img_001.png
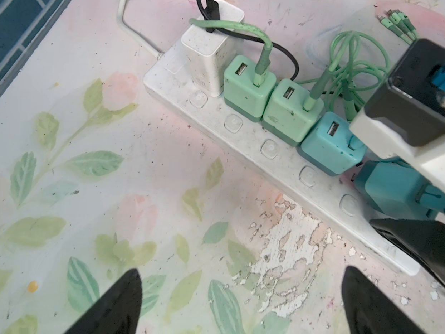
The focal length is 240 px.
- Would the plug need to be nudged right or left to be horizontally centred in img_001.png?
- Left.
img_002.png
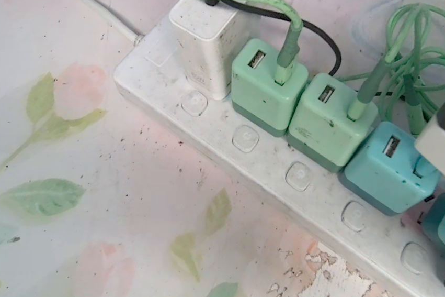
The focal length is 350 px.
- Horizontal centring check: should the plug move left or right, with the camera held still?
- Left.
